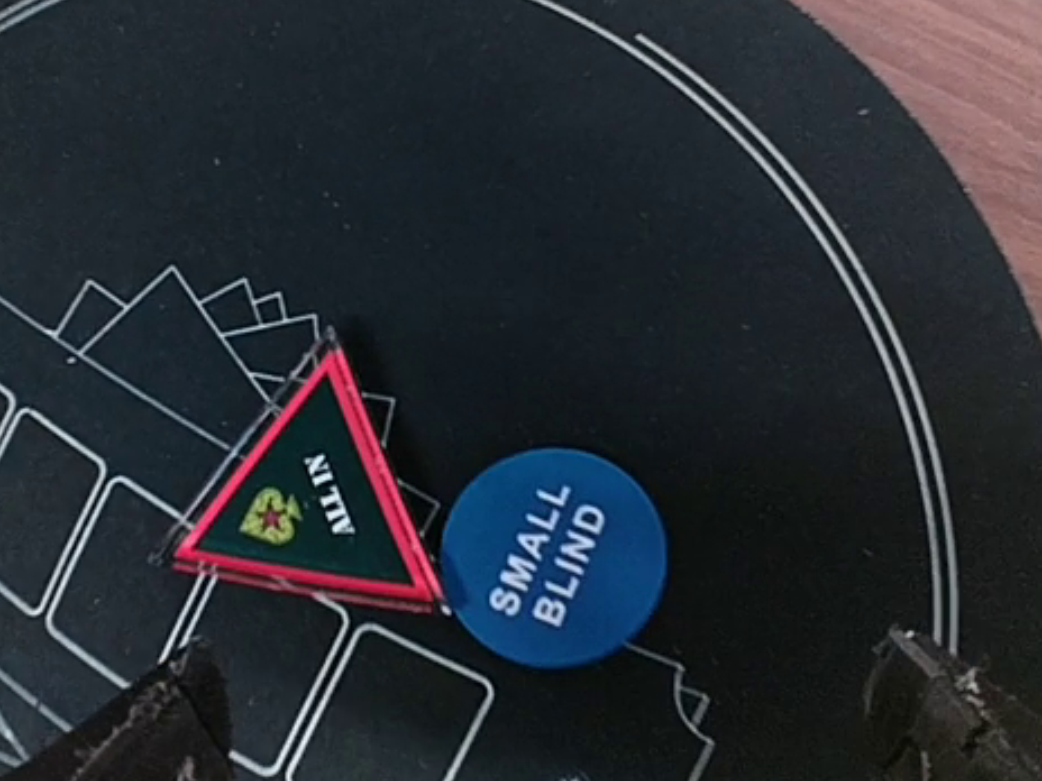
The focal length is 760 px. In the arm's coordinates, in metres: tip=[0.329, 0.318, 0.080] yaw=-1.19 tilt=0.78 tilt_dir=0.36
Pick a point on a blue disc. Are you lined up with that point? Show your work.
Blue disc: at (555, 541)
Spot straight below the gripper: (550, 652)
Offset right in the image ≈ 0.002 m
Offset up in the image ≈ 0.024 m
Image right, in the arm's axes = (cos(yaw), sin(yaw)) = (cos(-1.19), sin(-1.19)) = (0.372, -0.928)
Image up, in the arm's axes = (-sin(yaw), cos(yaw)) = (0.928, 0.372)
Move = offset right × image right + offset up × image up = 0.002 × (0.372, -0.928) + 0.024 × (0.928, 0.372) = (0.023, 0.007) m
Target = tip + move = (0.329, 0.318) + (0.023, 0.007) = (0.352, 0.325) m
Distance to move = √(0.023² + 0.007²) = 0.024 m
Lined up (within 0.02 m)? 0.024 ≥ 0.02, so no
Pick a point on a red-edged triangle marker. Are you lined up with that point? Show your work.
Red-edged triangle marker: at (311, 519)
Spot straight below the gripper: (550, 652)
Offset right in the image ≈ -0.052 m
Offset up in the image ≈ 0.028 m
Image right, in the arm's axes = (cos(yaw), sin(yaw)) = (cos(-1.19), sin(-1.19)) = (0.372, -0.928)
Image up, in the arm's axes = (-sin(yaw), cos(yaw)) = (0.928, 0.372)
Move = offset right × image right + offset up × image up = -0.052 × (0.372, -0.928) + 0.028 × (0.928, 0.372) = (0.007, 0.059) m
Target = tip + move = (0.329, 0.318) + (0.007, 0.059) = (0.336, 0.377) m
Distance to move = √(0.007² + 0.059²) = 0.059 m
Lined up (within 0.02 m)? 0.059 ≥ 0.02, so no
